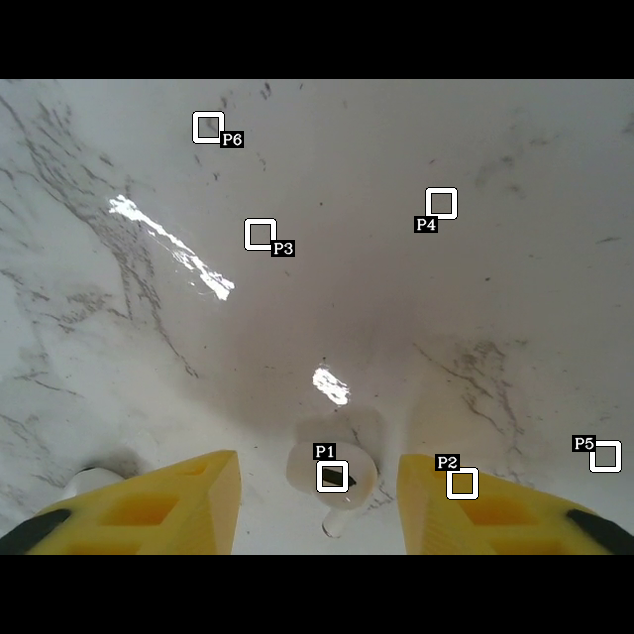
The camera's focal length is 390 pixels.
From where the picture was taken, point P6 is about seventy-two millimetres away.
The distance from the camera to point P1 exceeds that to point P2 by twenty-three millimetres.
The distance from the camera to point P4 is seventy-two millimetres.
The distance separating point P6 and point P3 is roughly twenty-two millimetres.
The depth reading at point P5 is ninety millimetres.
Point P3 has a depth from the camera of eighty millimetres.
